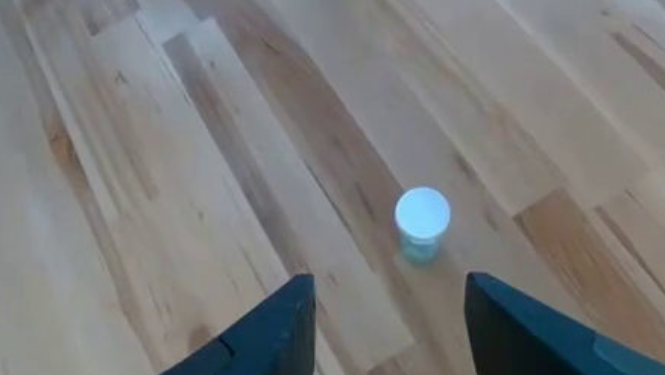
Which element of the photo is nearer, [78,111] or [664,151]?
[664,151]

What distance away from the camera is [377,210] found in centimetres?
30.7

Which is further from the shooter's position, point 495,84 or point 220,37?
point 220,37

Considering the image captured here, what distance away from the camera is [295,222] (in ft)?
1.020

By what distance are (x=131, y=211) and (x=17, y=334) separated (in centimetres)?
10.1

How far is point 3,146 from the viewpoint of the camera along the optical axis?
0.363 metres

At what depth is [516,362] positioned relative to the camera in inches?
3.10

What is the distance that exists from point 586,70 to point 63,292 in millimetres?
370

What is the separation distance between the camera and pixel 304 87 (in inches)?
13.75

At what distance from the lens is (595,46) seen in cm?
33.1

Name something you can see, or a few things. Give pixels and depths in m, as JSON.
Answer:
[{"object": "pale green bottle", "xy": [421, 220], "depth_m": 0.238}]

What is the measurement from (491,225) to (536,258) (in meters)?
0.032

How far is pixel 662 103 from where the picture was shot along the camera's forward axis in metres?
0.308

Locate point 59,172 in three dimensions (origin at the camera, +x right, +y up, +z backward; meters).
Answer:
(-0.189, 0.010, -0.349)

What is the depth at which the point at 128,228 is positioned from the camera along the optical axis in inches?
12.79

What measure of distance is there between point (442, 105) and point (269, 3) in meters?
0.157

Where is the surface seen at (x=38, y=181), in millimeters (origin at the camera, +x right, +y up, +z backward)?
(-204, 4, -348)
